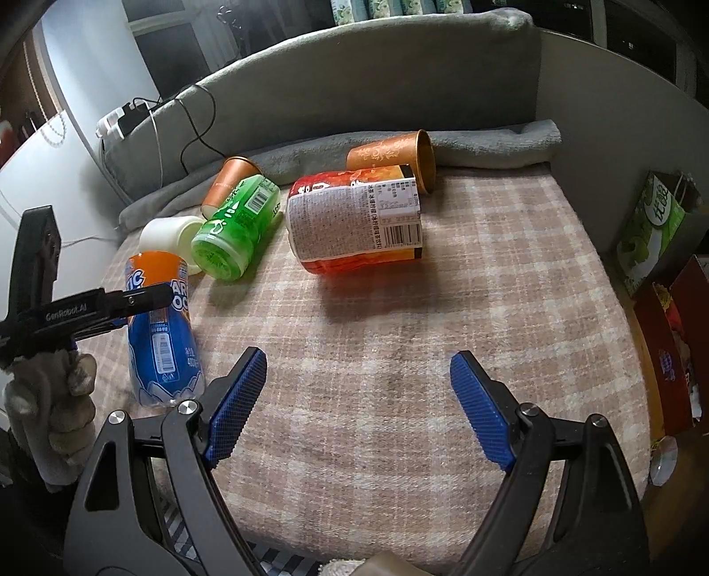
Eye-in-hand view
Question: which is deeper point x=477, y=62 or point x=274, y=461
Reply in plain English.
Answer: Point x=477, y=62, I'd say.

Question: Work out whether point x=531, y=109 or point x=135, y=191 is the more distant one. Reply in plain English.
Answer: Point x=135, y=191 is further.

Question: Which one is closer up, point x=192, y=117 or point x=253, y=278? Reply in plain English.
Answer: Closer: point x=253, y=278

Question: Depth to point x=329, y=227, please. Roughly is fine. Reply in plain English.
Answer: The camera is 186 mm from point x=329, y=227.

Question: how far away is point x=531, y=109 from point x=192, y=117
Roughly is fine. Reply in plain English.
Answer: roughly 508 mm

Question: Give an estimate of the distance between point x=135, y=191 and point x=477, y=62. Roughly is fine. Reply in plain English.
Answer: 702 mm or so.

Question: How far apart, point to point, are point x=329, y=227 and point x=274, y=461? Roughly is fine. Reply in plain English.
Answer: Somewhere around 170 mm.

